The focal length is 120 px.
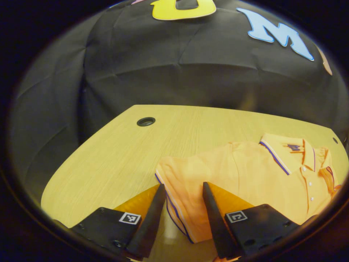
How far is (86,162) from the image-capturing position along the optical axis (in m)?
0.197

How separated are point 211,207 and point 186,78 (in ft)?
1.501

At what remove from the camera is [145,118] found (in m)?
0.355

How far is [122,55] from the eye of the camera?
0.407m

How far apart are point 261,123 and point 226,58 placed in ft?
0.958

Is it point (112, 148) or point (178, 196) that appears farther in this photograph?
point (112, 148)

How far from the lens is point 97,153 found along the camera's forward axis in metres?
0.223

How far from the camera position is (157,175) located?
16.1 centimetres

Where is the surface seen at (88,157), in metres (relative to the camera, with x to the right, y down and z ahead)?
(-0.205, 0.066, 0.212)

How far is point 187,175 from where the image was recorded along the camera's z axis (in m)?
0.158

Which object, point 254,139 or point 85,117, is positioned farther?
point 85,117

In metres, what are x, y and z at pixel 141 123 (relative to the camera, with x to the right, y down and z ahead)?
(-0.099, -0.024, 0.331)

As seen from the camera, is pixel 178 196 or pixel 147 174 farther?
pixel 147 174

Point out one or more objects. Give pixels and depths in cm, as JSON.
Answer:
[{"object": "shirt", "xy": [252, 174], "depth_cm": 14.0}]

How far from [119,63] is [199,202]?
657 mm

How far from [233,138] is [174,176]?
0.535ft

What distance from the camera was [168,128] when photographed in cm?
29.9

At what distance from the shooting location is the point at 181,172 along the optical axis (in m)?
0.163
